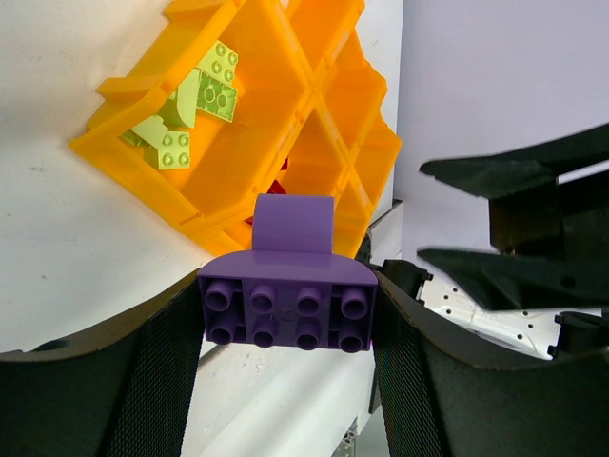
- i need the depth for the purple studded plastic brick at 288,309
Report lengths in centimetres. Number only.
= 12.9
- i need the depth for pixel 472,280
Report lengths in centimetres. Number only.
= 23.5
- i need the depth for pixel 450,106
Report lengths in centimetres. Number only.
= 73.7
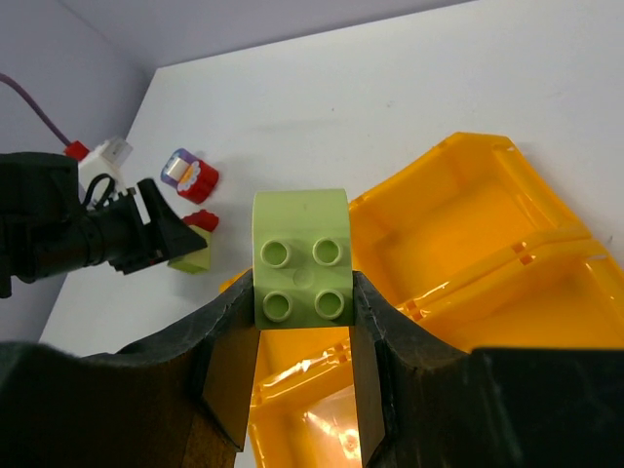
- i need the depth for the tray at 487,214
Report lengths in centimetres. Number only.
= 36.5
- i need the depth for pixel 449,317
Report lengths in centimetres. Number only.
= 29.9
- i need the depth for pixel 250,166
Report lengths in centimetres. Number only.
= 56.3
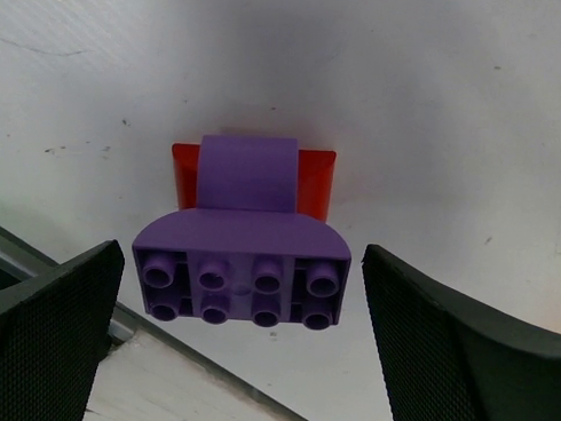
- i need the depth for the red brick at 318,176
Report lengths in centimetres. Number only.
= 17.1
- i need the depth for the purple brick at 244,255
Report lengths in centimetres. Number only.
= 12.7
- i need the depth for pixel 187,348
Report lengths in centimetres. Number only.
= 25.9
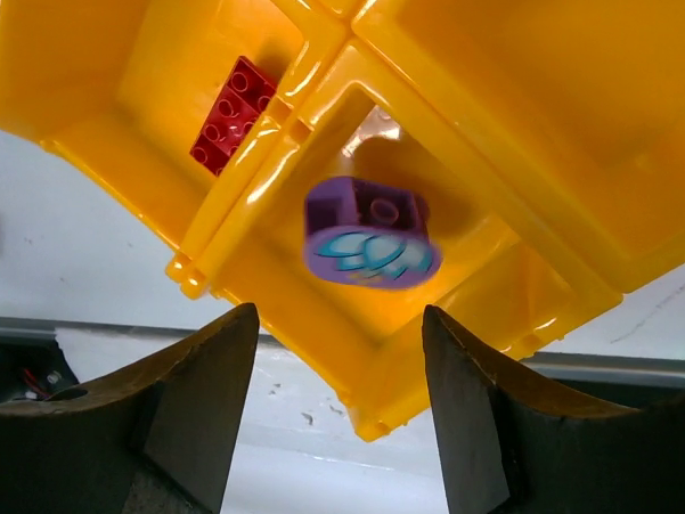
- i need the depth for pixel 25,352
Report lengths in centimetres. Number only.
= 46.0
- i need the depth for the red brick at 233,115
Report lengths in centimetres. Number only.
= 21.9
- i need the depth for the purple lego at 370,230
Report lengths in centimetres. Number only.
= 18.4
